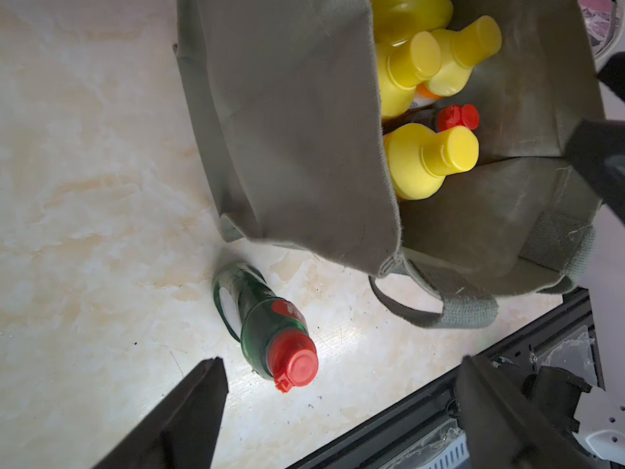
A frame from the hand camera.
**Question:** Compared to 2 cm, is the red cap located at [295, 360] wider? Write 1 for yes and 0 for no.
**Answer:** 1

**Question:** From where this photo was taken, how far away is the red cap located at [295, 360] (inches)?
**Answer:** Somewhere near 7.6 in.

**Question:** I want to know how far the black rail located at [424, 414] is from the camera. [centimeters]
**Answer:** Its depth is about 48.3 cm.

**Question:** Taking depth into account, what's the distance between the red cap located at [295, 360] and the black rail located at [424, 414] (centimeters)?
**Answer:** Roughly 39.1 cm.

